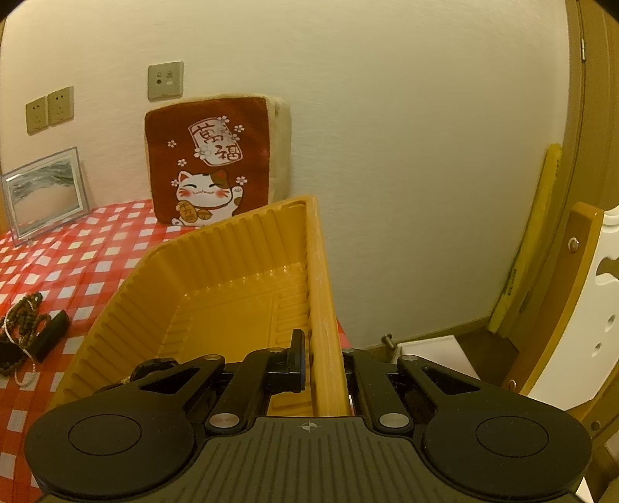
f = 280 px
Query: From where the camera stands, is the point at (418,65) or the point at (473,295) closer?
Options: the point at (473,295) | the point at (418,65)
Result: the point at (418,65)
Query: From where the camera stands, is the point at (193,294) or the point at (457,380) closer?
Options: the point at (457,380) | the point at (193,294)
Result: the point at (457,380)
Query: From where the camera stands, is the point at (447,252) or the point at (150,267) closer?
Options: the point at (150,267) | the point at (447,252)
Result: the point at (150,267)
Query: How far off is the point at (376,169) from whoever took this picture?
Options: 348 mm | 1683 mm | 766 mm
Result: 766 mm
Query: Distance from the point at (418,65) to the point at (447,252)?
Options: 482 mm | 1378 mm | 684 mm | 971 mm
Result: 684 mm
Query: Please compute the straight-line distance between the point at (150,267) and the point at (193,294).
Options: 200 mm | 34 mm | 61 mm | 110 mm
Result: 61 mm
